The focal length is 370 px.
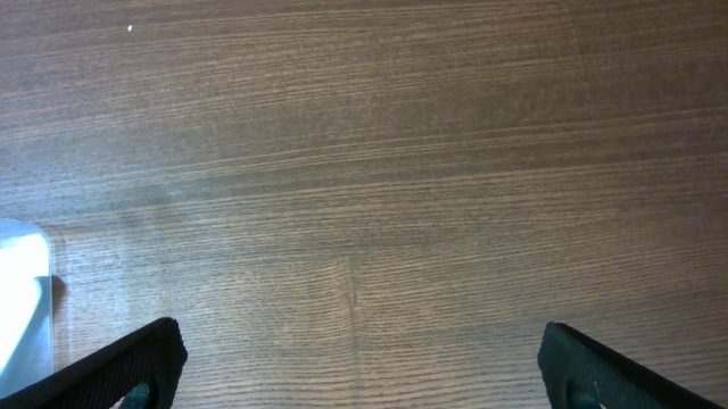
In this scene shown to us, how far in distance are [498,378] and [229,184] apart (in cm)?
20.1

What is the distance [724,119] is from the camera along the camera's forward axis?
9.23 inches

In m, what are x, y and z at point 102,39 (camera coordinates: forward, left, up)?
(0.258, 0.182, 0.116)

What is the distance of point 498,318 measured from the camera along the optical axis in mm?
217

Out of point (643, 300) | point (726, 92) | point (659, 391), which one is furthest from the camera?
point (726, 92)

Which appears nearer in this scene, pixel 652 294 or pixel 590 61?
pixel 652 294

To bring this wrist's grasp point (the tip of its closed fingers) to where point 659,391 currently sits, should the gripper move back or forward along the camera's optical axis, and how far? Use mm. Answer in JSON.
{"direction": "back", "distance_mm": 34}

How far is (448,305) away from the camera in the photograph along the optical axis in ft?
0.719

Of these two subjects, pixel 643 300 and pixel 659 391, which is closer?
pixel 659 391

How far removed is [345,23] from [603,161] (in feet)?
0.634

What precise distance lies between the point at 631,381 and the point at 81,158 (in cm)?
30.0

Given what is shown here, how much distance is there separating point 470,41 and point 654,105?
126mm

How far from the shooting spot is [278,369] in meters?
0.216

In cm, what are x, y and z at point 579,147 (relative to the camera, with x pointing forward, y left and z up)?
(23.4, -14.0, 3.6)

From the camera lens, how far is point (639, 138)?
234 millimetres

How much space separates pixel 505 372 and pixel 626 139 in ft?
0.542

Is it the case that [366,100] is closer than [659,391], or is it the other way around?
[659,391]

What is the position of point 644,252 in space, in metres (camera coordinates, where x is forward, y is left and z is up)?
(0.221, -0.172, -0.030)

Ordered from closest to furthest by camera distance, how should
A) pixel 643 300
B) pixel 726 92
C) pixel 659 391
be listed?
pixel 659 391, pixel 643 300, pixel 726 92

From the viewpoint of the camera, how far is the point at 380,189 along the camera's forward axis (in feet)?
0.765

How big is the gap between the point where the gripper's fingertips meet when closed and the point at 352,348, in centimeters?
13.2

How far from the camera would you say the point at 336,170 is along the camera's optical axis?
9.30 inches

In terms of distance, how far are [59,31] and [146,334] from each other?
11.36 inches

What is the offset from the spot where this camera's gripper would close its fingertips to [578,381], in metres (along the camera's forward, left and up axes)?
(-0.016, -0.047, -0.004)

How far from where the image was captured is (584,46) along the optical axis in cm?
24.7

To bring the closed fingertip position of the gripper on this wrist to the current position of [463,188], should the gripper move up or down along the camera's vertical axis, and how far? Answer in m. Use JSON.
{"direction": "up", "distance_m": 0.044}

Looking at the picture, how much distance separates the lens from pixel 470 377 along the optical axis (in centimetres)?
21.2
